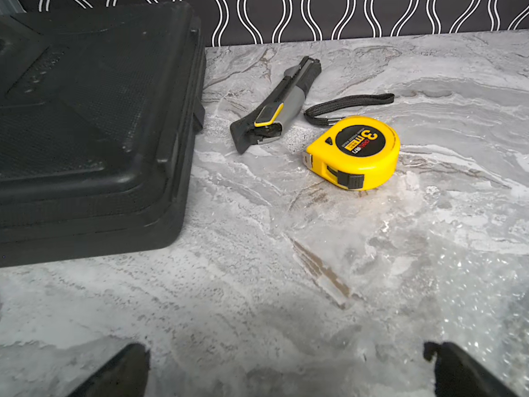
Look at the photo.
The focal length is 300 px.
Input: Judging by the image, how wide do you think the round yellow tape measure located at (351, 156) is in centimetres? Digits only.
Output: 5.7
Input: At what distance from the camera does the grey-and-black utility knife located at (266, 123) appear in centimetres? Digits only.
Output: 23.9
